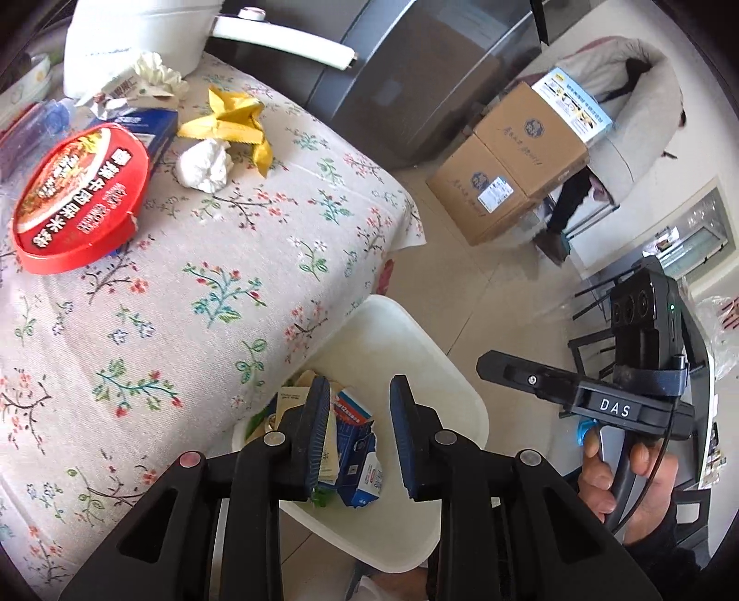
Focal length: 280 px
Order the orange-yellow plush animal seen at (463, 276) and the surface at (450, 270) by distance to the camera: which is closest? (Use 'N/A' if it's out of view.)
N/A

What's the range from the camera to the white bin seen at (430, 370)? (in millimetres) Digits only. (Use 'N/A' if it's out of view.)
320

